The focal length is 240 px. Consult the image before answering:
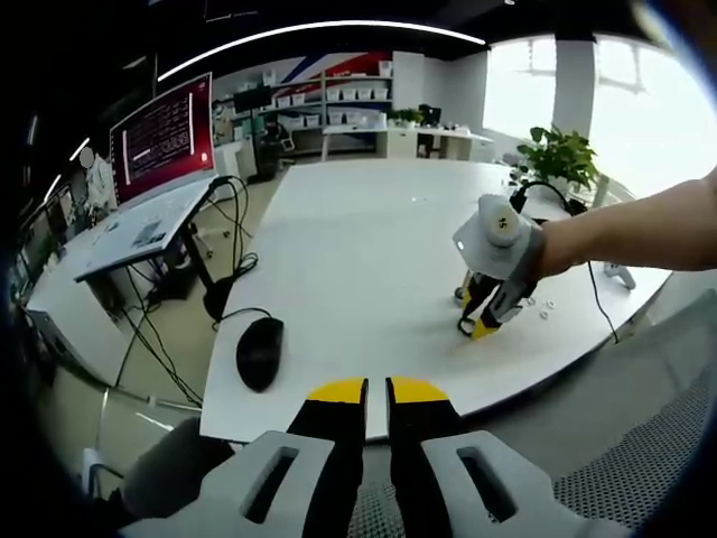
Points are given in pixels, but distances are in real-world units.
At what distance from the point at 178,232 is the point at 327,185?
0.616 m

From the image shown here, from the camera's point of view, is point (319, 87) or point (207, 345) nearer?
point (207, 345)

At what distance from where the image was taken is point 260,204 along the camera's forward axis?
2877 millimetres

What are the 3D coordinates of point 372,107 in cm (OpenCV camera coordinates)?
(1.5, -393.0, 463.6)

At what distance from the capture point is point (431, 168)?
1.016m

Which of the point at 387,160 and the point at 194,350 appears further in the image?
the point at 194,350

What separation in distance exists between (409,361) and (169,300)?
7.282 ft

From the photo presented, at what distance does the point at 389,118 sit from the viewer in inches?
127.39

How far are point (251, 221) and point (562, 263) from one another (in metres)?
2.897

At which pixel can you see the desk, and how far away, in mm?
(359, 258), 467 mm

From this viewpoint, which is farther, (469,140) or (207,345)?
(469,140)

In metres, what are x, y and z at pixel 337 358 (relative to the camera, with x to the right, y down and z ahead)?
(-0.045, 0.113, 0.299)

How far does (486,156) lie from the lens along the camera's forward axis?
3060 millimetres

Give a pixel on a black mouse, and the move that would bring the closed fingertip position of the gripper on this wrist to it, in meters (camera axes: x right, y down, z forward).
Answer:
(259, 351), offset (-0.140, 0.049, 0.140)

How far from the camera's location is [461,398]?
247 mm

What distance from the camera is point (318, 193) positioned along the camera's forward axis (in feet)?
2.474

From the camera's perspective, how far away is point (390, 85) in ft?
14.253

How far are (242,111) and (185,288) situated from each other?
323.1 centimetres

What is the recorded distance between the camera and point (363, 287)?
0.403 meters
